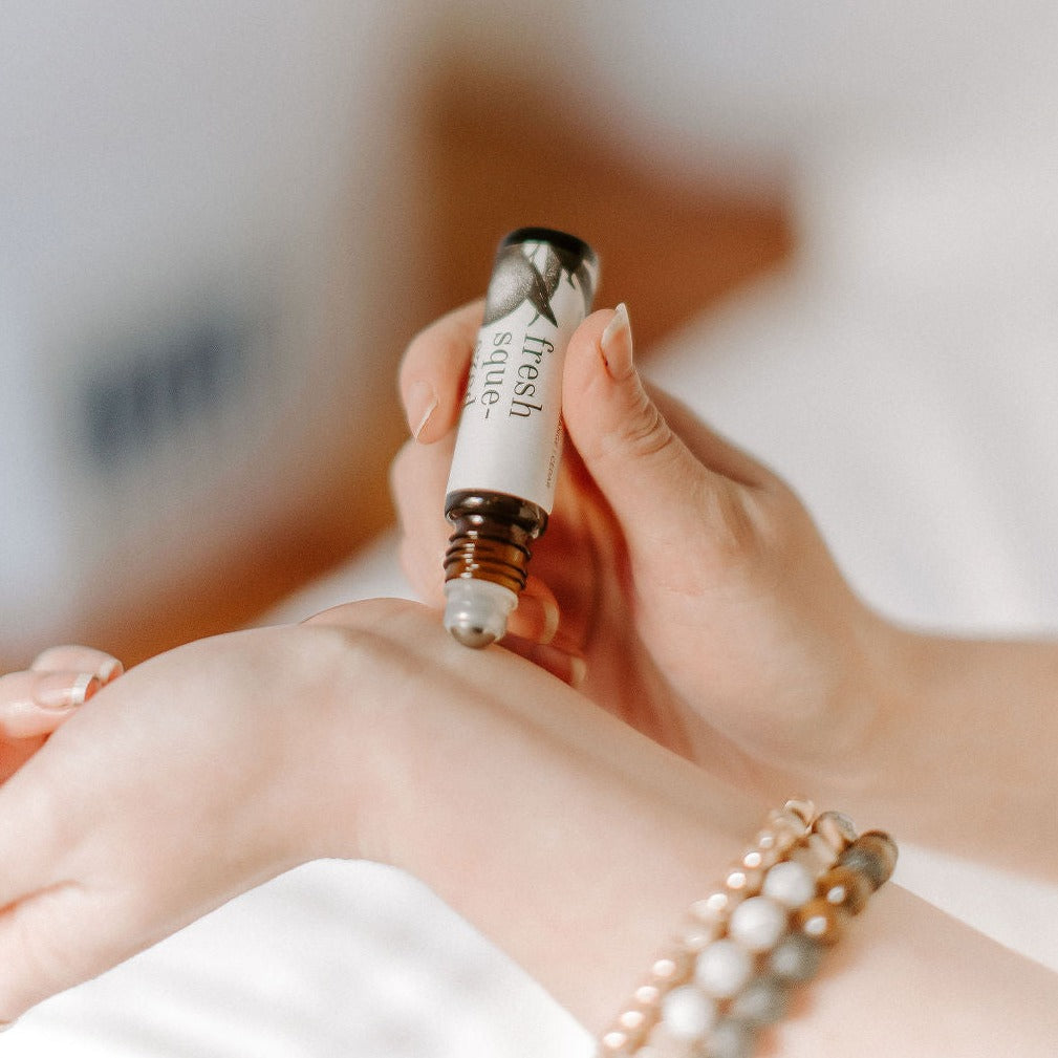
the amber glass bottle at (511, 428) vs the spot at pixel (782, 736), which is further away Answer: The spot at pixel (782, 736)
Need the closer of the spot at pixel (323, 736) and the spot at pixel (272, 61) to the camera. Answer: The spot at pixel (323, 736)
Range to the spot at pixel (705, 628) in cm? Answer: About 32.0 cm
